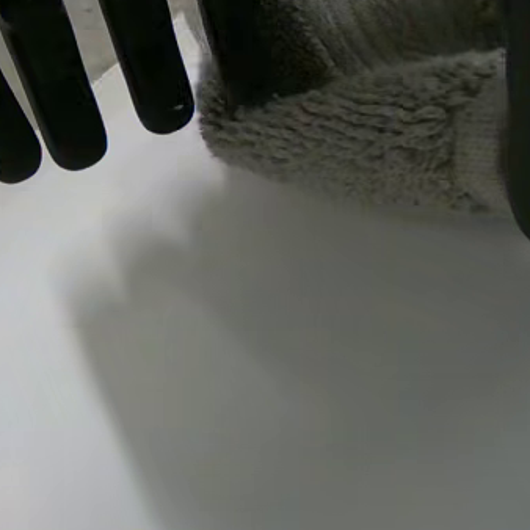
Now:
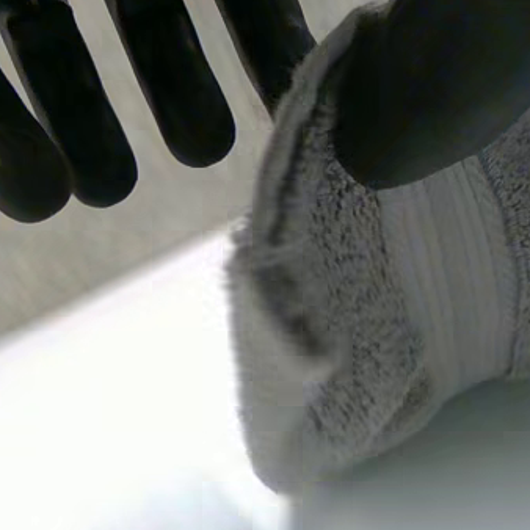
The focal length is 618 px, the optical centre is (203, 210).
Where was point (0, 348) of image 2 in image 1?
out of view
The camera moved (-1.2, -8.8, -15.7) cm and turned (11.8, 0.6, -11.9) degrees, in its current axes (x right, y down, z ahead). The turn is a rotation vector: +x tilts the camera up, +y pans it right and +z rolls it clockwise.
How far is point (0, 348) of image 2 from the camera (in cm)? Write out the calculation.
Same point in image 1: out of view, so can't triangulate
Depth ≈ 63.9 cm
